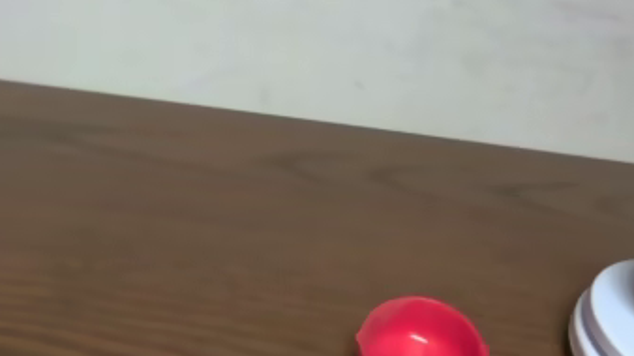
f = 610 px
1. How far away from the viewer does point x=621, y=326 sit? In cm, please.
31.5
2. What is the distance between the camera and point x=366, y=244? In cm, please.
42.8
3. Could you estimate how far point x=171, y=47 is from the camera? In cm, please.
58.8
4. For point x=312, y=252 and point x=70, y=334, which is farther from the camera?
point x=312, y=252
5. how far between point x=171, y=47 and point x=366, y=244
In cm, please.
28.8
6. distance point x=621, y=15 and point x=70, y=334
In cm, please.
51.9
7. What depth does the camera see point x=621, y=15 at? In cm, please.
55.0
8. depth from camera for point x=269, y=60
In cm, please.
58.6
